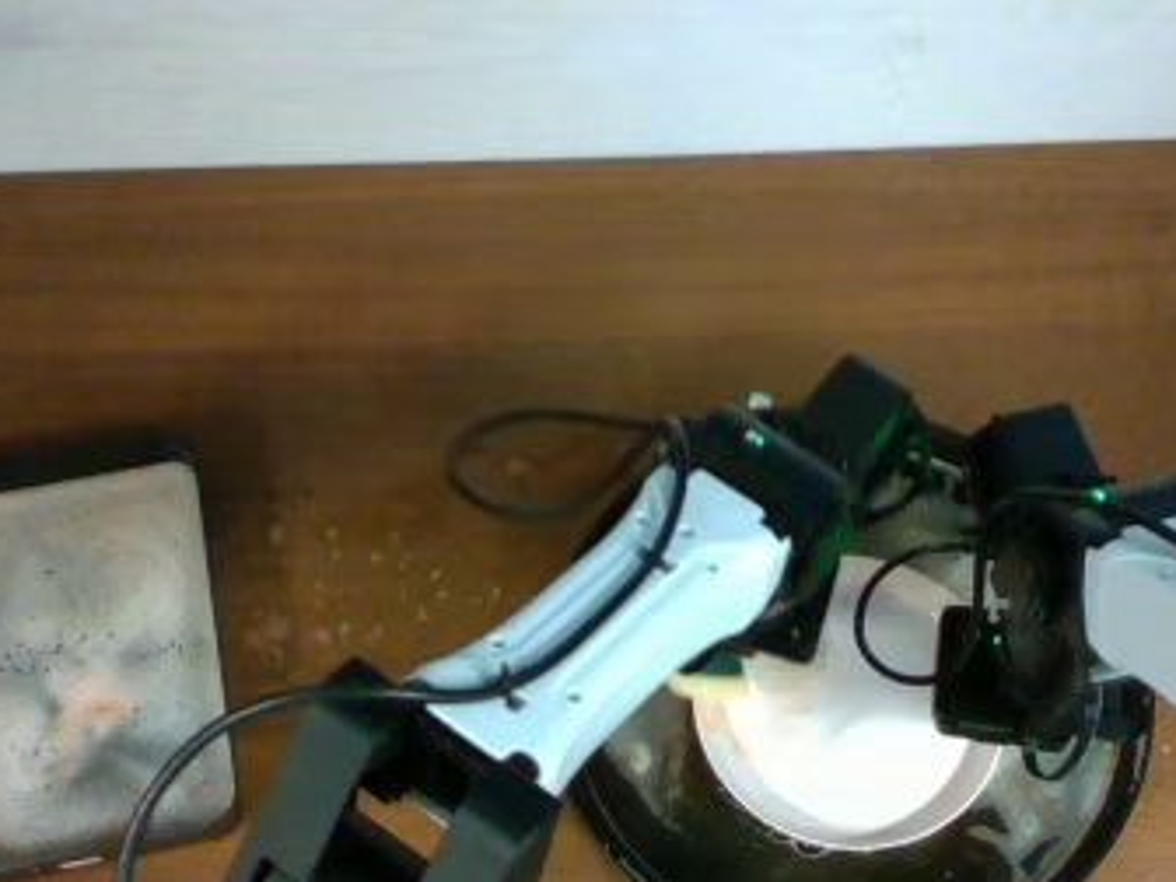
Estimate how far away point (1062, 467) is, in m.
0.75
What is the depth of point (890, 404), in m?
0.73
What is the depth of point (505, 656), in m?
0.56
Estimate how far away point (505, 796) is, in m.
0.52
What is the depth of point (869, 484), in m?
0.75
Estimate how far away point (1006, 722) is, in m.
0.84
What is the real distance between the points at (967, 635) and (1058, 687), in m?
0.07
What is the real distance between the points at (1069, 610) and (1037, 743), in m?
0.18
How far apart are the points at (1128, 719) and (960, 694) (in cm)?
8.8
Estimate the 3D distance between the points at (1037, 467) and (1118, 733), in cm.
16.6
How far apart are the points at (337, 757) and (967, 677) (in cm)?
41.9
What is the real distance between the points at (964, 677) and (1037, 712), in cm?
4.4
